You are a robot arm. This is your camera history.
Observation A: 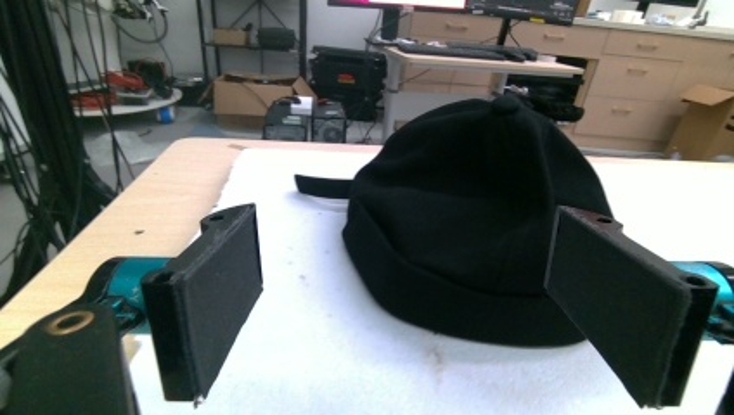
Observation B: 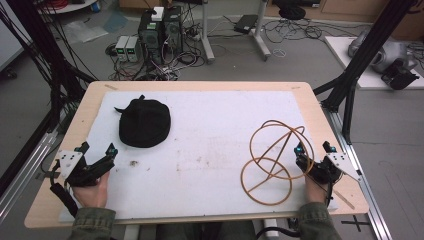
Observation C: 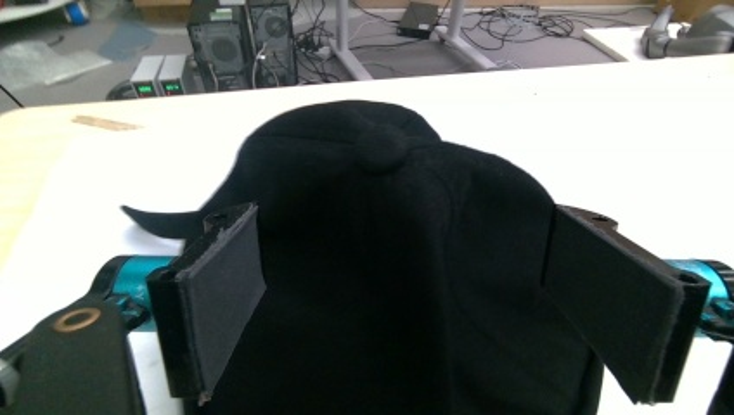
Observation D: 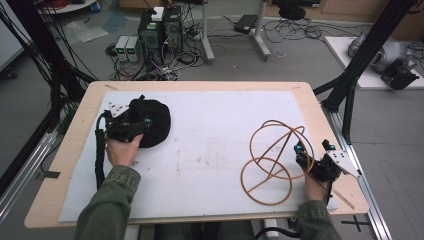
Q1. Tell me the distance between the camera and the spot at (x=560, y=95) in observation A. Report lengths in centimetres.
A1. 276.7 centimetres

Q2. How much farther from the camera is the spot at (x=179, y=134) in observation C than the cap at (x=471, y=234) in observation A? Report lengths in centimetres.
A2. 9.0 centimetres

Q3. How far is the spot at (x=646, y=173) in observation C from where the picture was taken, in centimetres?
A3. 27.9 centimetres

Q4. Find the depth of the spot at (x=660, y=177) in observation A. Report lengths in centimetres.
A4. 45.6 centimetres

